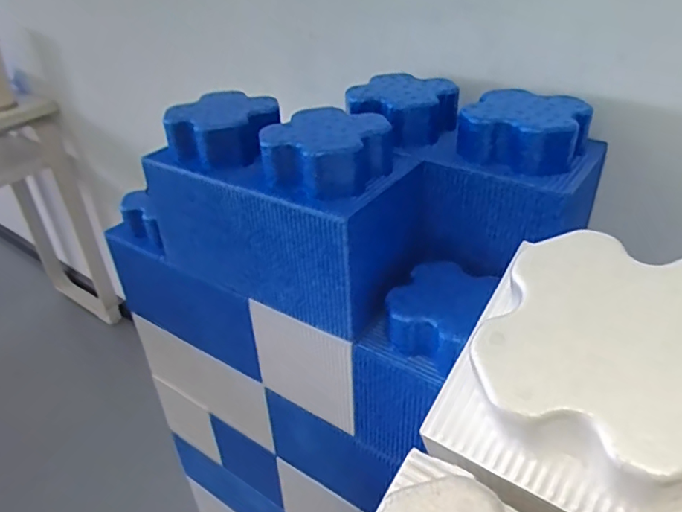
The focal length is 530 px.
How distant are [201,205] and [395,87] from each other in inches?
10.75

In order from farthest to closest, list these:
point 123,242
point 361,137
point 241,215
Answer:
1. point 123,242
2. point 241,215
3. point 361,137

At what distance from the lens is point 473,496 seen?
0.228 metres

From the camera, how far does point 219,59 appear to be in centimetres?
153.2

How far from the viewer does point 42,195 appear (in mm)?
1677

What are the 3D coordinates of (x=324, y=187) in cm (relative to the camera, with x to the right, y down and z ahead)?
(-1.6, -6.5, 50.3)

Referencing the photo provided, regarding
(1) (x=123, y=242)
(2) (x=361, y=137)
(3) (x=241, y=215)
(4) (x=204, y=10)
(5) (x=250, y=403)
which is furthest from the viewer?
(4) (x=204, y=10)

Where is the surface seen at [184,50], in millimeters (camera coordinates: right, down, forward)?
(-436, -569, 1462)

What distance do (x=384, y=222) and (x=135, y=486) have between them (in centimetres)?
160.1

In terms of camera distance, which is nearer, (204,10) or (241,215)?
(241,215)

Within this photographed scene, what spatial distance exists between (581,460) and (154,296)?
696 millimetres

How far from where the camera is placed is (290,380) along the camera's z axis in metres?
0.750

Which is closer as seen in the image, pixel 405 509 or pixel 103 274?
pixel 405 509

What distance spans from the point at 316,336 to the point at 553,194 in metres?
0.357

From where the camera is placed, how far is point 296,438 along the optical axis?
2.436 feet

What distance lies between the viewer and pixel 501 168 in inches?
21.81

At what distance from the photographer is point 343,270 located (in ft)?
1.688

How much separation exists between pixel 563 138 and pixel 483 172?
0.081 meters

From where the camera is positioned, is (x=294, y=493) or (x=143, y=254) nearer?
(x=143, y=254)

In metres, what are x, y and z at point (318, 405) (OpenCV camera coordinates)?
(-0.033, 0.221, 0.781)

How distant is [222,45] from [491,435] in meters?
1.465

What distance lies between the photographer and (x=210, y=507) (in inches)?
47.47

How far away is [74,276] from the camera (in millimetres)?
1973
